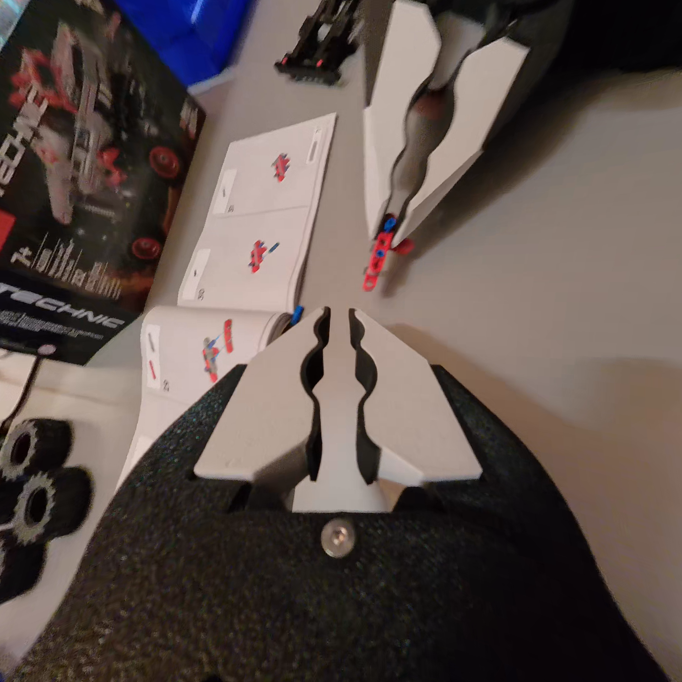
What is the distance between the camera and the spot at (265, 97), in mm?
312 millimetres
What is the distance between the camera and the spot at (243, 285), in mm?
240 millimetres
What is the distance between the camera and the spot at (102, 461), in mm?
252 millimetres
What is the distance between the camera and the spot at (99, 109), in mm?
246 millimetres
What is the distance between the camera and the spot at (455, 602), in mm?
43 millimetres
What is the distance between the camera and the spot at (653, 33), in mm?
165 millimetres
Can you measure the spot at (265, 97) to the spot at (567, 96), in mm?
282 millimetres
